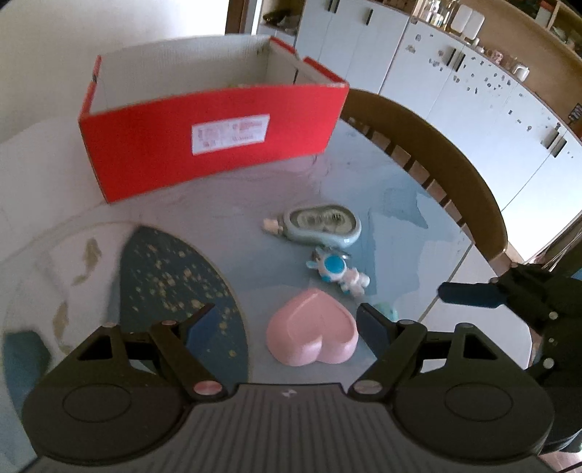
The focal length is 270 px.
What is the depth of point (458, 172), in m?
0.412
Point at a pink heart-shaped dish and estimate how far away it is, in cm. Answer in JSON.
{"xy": [313, 337], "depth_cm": 19.1}
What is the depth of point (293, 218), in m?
0.262
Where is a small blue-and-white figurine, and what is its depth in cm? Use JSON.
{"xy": [337, 271], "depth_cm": 23.4}
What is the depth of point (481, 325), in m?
0.251
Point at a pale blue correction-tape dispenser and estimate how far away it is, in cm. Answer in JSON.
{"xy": [320, 226], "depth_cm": 26.6}
